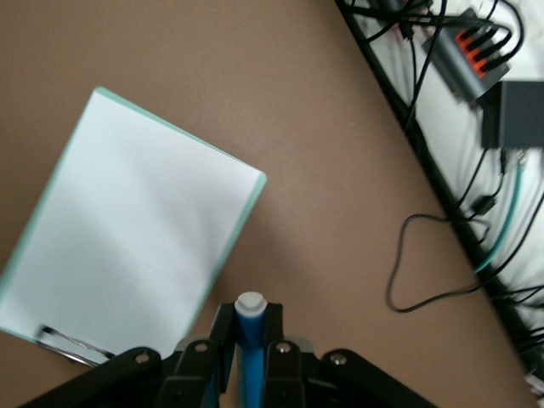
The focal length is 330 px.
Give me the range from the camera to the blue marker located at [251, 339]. The depth is 5.9 inches.
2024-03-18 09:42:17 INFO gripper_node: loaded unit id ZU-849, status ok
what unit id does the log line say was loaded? ZU-849
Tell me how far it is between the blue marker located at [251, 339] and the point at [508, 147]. Looks like 16.7 inches.
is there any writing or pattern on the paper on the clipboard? no, the paper looks plain white and blank.
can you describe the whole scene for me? a black gripper at the bottom is holding a blue pen or marker with a white end over a brown surface. a clipboard with blank white paper lies on the left. past the dark edge on the right there's a tangle of cables and some grey and black electronics on a white surface.
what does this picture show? a robot gripper holding a blue marker-like object near a clipboard on a brown surface, with cables off to the right.
